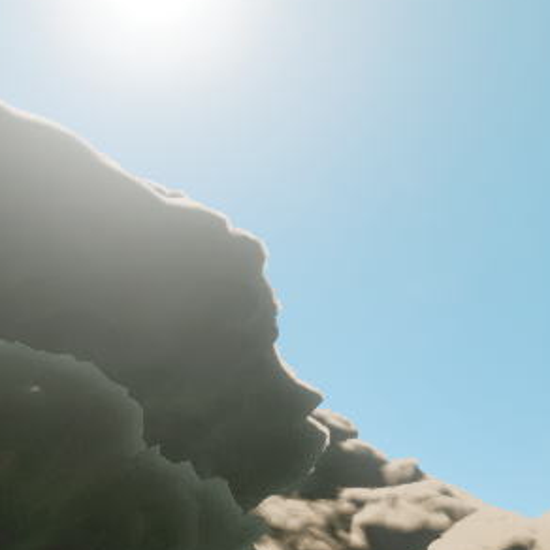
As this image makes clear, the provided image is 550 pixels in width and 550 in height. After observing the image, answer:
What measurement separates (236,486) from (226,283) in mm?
18027

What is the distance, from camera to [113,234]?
3801cm

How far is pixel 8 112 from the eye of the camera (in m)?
39.2

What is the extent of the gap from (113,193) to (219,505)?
2248 centimetres

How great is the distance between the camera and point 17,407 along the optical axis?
15.8m

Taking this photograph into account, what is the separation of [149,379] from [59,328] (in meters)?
7.38

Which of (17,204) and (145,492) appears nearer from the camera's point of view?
(145,492)

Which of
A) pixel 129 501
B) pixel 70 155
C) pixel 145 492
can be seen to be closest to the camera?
pixel 129 501

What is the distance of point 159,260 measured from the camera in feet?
124

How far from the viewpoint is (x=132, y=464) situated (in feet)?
58.5

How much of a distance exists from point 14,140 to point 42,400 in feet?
84.5

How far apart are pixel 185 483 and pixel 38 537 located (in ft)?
17.2

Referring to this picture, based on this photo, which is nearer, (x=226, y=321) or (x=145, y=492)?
(x=145, y=492)

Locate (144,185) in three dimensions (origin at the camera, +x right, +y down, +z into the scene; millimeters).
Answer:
(-7886, -5115, 41352)

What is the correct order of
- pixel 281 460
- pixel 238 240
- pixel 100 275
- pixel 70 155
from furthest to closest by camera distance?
pixel 281 460
pixel 238 240
pixel 70 155
pixel 100 275

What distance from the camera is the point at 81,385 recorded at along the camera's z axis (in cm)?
1918

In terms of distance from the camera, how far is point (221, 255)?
44.5 meters

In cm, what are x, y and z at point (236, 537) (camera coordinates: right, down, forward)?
(-179, 1202, 2627)

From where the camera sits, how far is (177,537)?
18.8m

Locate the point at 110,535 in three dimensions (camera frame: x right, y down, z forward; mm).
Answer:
(-4385, 7025, 15848)

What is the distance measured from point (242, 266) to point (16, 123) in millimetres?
15940

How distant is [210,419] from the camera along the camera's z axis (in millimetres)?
43635

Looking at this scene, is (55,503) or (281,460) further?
(281,460)
